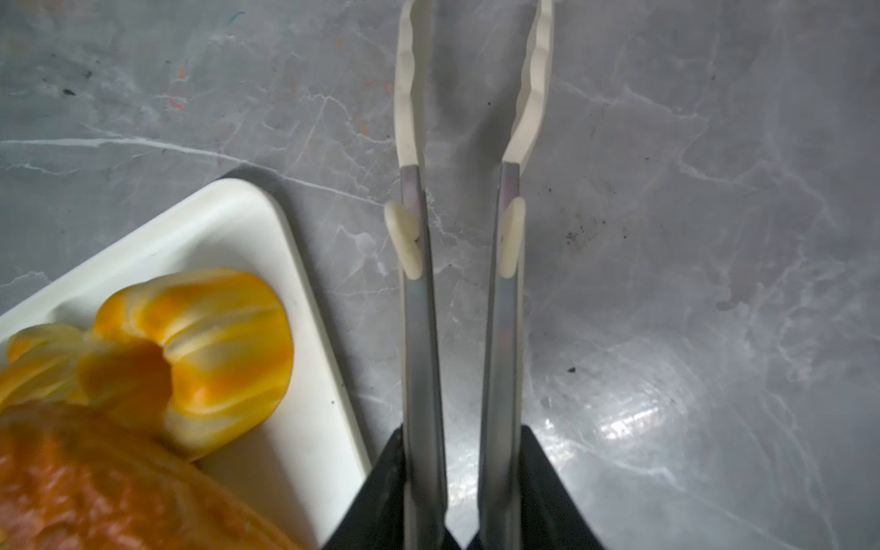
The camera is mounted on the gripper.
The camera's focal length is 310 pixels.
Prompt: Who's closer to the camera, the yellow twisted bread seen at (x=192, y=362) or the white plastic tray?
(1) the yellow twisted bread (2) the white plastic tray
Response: (1) the yellow twisted bread

